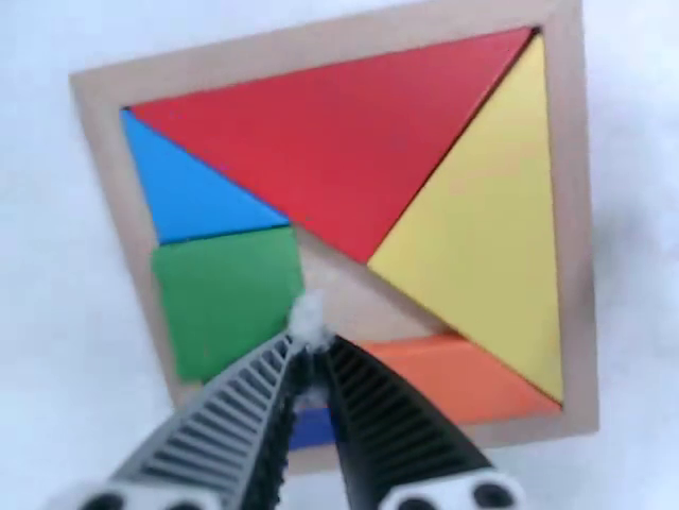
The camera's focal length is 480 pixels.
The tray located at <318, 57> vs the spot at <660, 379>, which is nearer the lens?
tray located at <318, 57>
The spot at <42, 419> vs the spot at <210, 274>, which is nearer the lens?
spot at <210, 274>
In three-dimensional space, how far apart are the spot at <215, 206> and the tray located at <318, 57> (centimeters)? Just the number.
4.5
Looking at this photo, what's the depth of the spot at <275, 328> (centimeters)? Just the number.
13.2
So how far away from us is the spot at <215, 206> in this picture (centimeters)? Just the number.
12.4
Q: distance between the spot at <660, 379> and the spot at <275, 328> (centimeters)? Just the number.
11.5
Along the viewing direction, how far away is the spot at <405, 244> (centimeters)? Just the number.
12.6
